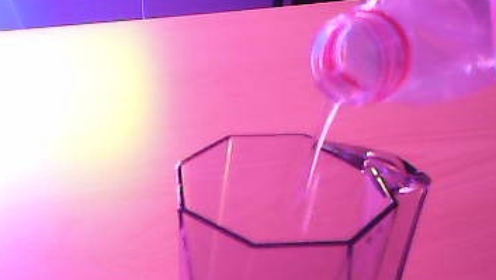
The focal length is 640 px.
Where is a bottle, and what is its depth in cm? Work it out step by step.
Pixel: (416, 44)
Edge pixels: (315, 42), (489, 26)
Span in pixels = √((489 - 315)² + (42 - 26)²) = 175 px
True span ≈ 6.1 cm
Distance = focal length × true span / span in pixels = 640 × 6.1 / 175 = 22.3 cm
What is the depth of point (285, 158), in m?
0.266
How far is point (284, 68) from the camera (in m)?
0.612
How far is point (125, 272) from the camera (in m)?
0.348
